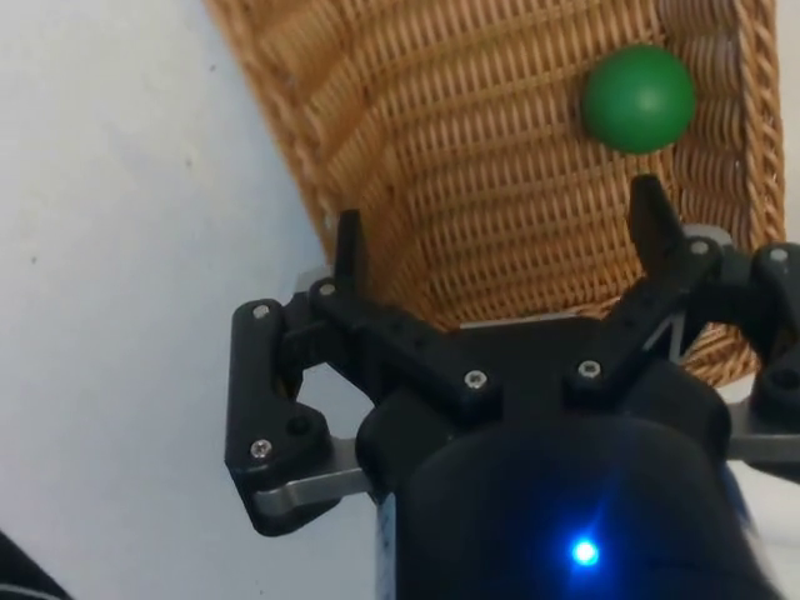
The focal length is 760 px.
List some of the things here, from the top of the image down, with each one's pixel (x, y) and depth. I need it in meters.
1. green ball: [638, 99]; 0.309 m
2. brown wicker basket: [476, 183]; 0.365 m

